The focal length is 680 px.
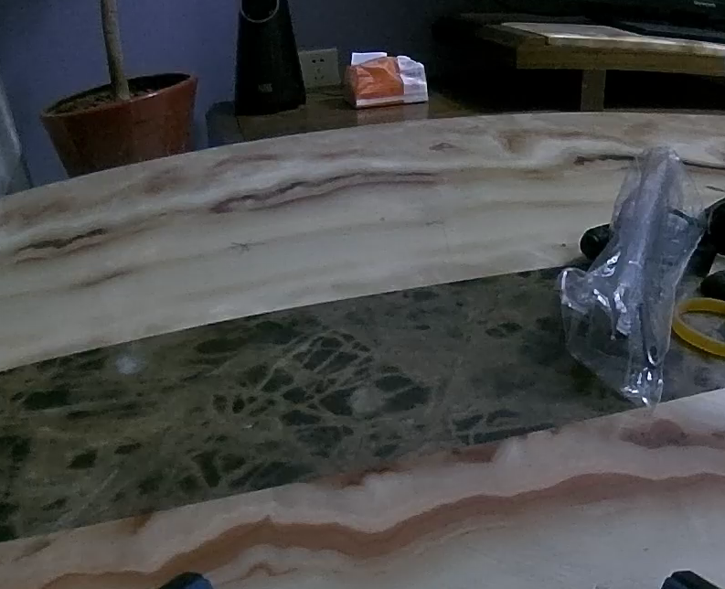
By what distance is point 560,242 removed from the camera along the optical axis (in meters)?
0.32

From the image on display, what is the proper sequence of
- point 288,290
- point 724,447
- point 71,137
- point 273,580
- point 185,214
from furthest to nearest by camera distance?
1. point 71,137
2. point 185,214
3. point 288,290
4. point 724,447
5. point 273,580

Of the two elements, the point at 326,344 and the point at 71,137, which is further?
the point at 71,137

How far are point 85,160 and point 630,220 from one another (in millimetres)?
882

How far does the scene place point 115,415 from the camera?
224 millimetres

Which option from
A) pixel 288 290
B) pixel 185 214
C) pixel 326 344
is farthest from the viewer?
pixel 185 214

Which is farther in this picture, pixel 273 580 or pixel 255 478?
pixel 255 478

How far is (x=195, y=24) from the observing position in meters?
1.29

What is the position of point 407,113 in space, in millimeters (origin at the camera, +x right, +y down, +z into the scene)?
(68, -300, 1092)

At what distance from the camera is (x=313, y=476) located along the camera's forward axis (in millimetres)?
189

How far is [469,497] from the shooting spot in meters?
0.18

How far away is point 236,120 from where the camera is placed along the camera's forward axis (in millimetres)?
1155

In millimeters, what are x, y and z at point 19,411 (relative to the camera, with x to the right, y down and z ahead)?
(-131, 38, 231)

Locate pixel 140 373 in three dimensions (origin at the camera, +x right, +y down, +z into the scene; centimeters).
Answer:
(-8.4, 2.7, 24.5)

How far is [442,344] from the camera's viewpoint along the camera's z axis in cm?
24.6

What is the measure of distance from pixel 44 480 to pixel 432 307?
0.16 metres

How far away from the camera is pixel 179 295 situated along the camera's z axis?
0.30m

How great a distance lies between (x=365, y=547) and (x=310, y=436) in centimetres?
4.9

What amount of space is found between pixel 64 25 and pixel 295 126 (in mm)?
605

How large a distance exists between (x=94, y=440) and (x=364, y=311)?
0.12 metres

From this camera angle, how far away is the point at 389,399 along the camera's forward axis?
21.9cm

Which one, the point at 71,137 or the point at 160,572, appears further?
the point at 71,137

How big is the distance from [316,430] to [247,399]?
0.102 feet
